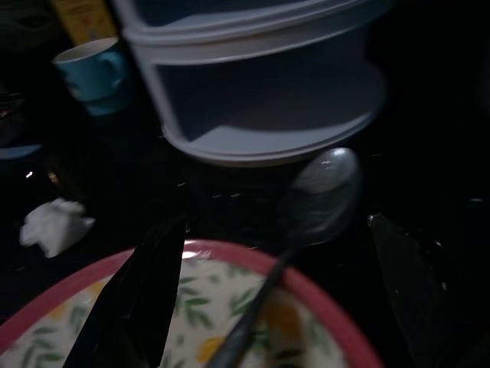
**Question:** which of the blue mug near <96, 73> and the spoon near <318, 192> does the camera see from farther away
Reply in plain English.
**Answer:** The blue mug, it's more distant.

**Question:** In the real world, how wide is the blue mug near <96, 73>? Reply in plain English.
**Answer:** I'd put it at 3.2 in.

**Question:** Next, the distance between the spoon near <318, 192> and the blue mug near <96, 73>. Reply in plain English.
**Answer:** Close to 12.3 in.

